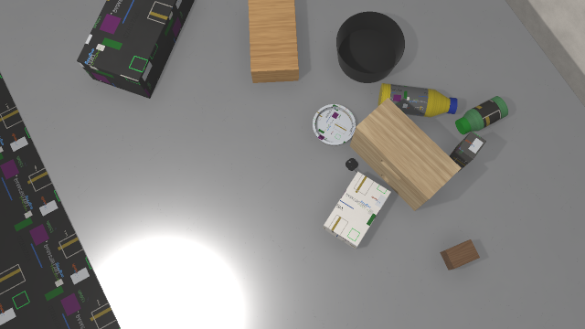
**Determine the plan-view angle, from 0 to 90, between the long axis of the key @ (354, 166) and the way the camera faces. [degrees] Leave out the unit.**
38

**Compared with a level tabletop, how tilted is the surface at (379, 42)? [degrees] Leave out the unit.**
0

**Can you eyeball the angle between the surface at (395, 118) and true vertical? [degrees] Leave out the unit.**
90

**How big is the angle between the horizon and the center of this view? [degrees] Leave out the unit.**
75

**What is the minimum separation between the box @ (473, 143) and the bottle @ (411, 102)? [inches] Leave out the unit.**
2

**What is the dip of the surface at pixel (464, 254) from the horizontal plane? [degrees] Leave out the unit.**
0

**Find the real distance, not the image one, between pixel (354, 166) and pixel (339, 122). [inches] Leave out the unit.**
4

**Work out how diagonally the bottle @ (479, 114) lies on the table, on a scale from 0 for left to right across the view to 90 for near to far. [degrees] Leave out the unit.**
28

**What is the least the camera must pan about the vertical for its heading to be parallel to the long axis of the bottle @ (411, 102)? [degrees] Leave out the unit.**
82

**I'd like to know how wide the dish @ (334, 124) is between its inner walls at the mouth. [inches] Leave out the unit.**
3

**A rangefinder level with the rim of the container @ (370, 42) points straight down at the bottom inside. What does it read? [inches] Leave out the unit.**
2

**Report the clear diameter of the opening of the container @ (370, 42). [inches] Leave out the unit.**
5

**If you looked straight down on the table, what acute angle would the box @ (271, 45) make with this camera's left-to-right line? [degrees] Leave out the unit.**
87

